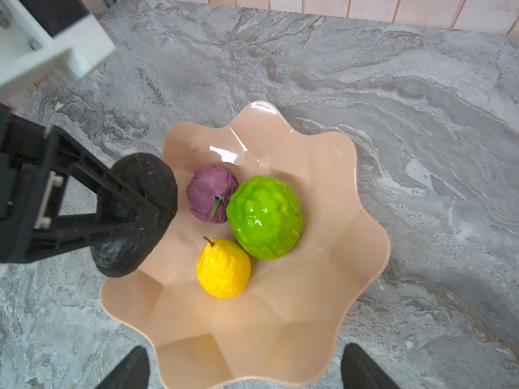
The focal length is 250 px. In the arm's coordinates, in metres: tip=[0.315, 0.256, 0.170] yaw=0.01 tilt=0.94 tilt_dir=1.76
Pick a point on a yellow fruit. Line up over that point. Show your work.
Yellow fruit: pixel (223, 266)
Going straight down, the gripper lands at: (273, 352)
Offset right in the picture ≈ -0.038 m
Offset up in the picture ≈ 0.061 m
Picture right, in the arm's axes = (cos(yaw), sin(yaw)) = (cos(0.01), sin(0.01)) = (1.000, 0.010)
Picture up, in the arm's axes = (-sin(yaw), cos(yaw)) = (-0.010, 1.000)
Move = offset right × picture right + offset up × picture up = -0.038 × (1.000, 0.010) + 0.061 × (-0.010, 1.000) = (-0.039, 0.061) m
New position = tip + move = (0.315, 0.256) + (-0.039, 0.061) = (0.276, 0.317) m
Length of the move = √((-0.039)² + 0.061²) = 0.072 m
Lined up already (within 0.02 m)? 0.072 ≥ 0.02, so no
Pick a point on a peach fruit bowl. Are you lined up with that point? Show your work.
Peach fruit bowl: pixel (265, 334)
Going straight down, the gripper lands at: (273, 352)
Offset right in the picture ≈ -0.008 m
Offset up in the picture ≈ 0.012 m
Picture right, in the arm's axes = (cos(yaw), sin(yaw)) = (cos(0.01), sin(0.01)) = (1.000, 0.010)
Picture up, in the arm's axes = (-sin(yaw), cos(yaw)) = (-0.010, 1.000)
Move = offset right × picture right + offset up × picture up = -0.008 × (1.000, 0.010) + 0.012 × (-0.010, 1.000) = (-0.008, 0.012) m
New position = tip + move = (0.315, 0.256) + (-0.008, 0.012) = (0.307, 0.268) m
Length of the move = √((-0.008)² + 0.012²) = 0.014 m
Lined up (within 0.02 m)? 0.014 < 0.02, so yes
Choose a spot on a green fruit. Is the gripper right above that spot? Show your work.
Green fruit: pixel (265, 219)
Going straight down, the gripper lands at: (273, 352)
Offset right in the picture ≈ 0.002 m
Offset up in the picture ≈ 0.091 m
Picture right, in the arm's axes = (cos(yaw), sin(yaw)) = (cos(0.01), sin(0.01)) = (1.000, 0.010)
Picture up, in the arm's axes = (-sin(yaw), cos(yaw)) = (-0.010, 1.000)
Move = offset right × picture right + offset up × picture up = 0.002 × (1.000, 0.010) + 0.091 × (-0.010, 1.000) = (0.001, 0.091) m
New position = tip + move = (0.315, 0.256) + (0.001, 0.091) = (0.316, 0.347) m
Length of the move = √(0.001² + 0.091²) = 0.091 m
Lined up (within 0.02 m)? 0.091 ≥ 0.02, so no
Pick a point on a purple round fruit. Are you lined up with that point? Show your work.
Purple round fruit: pixel (213, 185)
Going straight down, the gripper lands at: (273, 352)
Offset right in the picture ≈ -0.049 m
Offset up in the picture ≈ 0.135 m
Picture right, in the arm's axes = (cos(yaw), sin(yaw)) = (cos(0.01), sin(0.01)) = (1.000, 0.010)
Picture up, in the arm's axes = (-sin(yaw), cos(yaw)) = (-0.010, 1.000)
Move = offset right × picture right + offset up × picture up = -0.049 × (1.000, 0.010) + 0.135 × (-0.010, 1.000) = (-0.050, 0.135) m
New position = tip + move = (0.315, 0.256) + (-0.050, 0.135) = (0.265, 0.391) m
Length of the move = √((-0.050)² + 0.135²) = 0.144 m
Lined up (within 0.02 m)? 0.144 ≥ 0.02, so no
